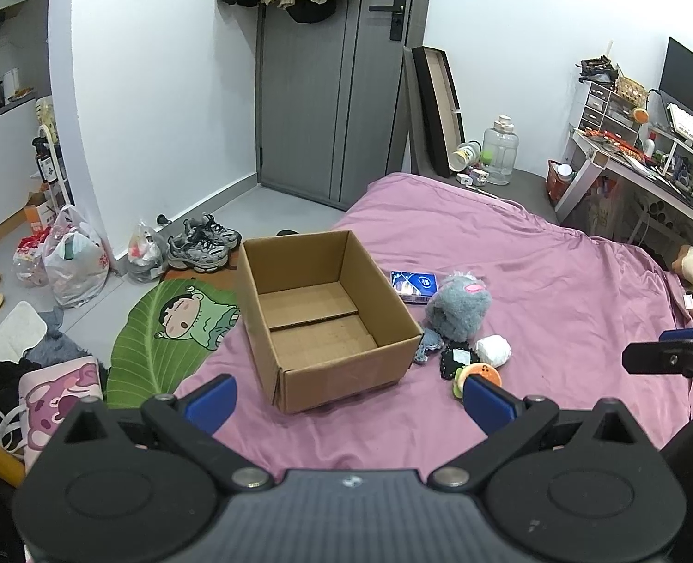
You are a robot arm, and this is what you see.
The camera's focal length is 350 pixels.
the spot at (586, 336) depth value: 18.4 inches
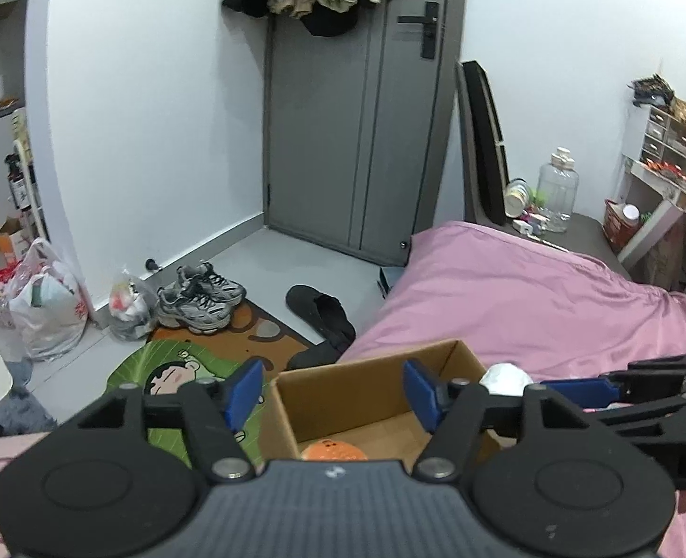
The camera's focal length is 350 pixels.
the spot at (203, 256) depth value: 53.0 inches
